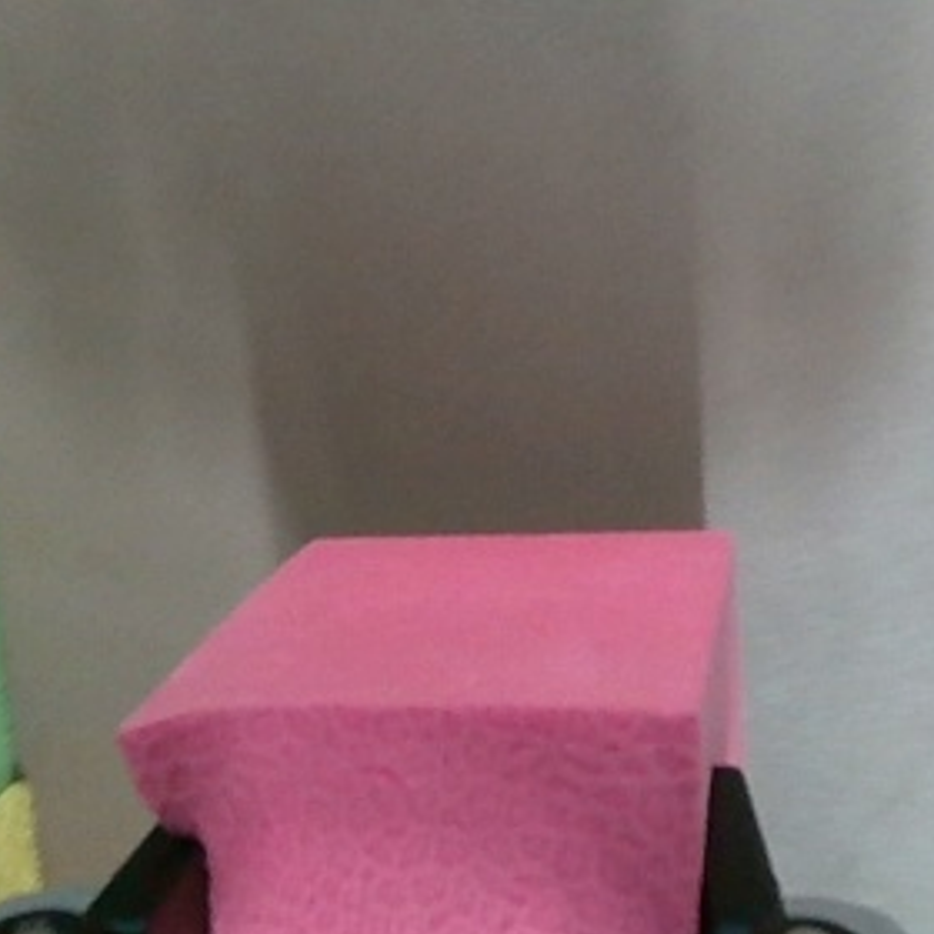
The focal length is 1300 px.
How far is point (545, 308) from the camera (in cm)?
20.2
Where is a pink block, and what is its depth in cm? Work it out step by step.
Pixel: (431, 755)
Endpoints: (208, 852), (698, 852)
Size in the image = 698 - 208 = 490 px
Real size ≈ 4.8 cm
Depth = focal length · real size / size in the image = 1300 · 4.8 / 490 = 12.7 cm
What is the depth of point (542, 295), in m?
0.20
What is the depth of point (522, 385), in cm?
20.6
